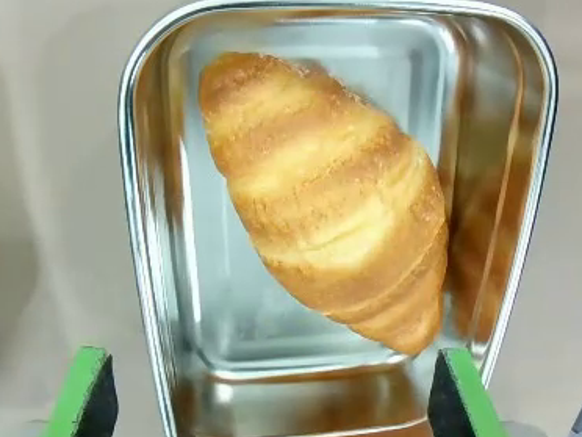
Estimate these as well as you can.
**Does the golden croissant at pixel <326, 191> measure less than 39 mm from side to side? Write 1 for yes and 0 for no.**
0

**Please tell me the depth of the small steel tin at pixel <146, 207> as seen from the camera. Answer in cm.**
16.6 cm

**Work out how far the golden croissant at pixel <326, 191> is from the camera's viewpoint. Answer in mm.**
173 mm

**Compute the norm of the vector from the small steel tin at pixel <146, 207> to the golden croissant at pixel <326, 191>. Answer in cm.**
5.5 cm

